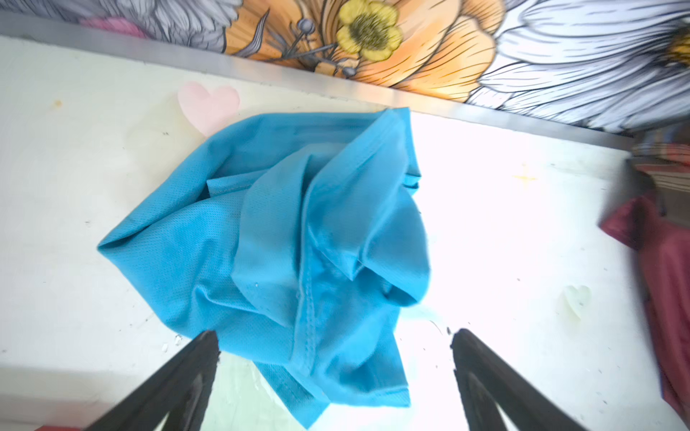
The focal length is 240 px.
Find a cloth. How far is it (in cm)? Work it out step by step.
Pixel: (271, 249)
Edge pixels: (134, 286), (427, 256)
Apparent size = √((427 - 134)² + (286 - 256)²) = 295 px
Actual size ≈ 18.7 cm
Depth = focal length · actual size / apparent size = 240 · 18.7 / 295 = 15.2 cm
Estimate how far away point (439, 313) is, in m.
0.235
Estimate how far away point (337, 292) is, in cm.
15.2
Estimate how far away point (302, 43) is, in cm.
23.0
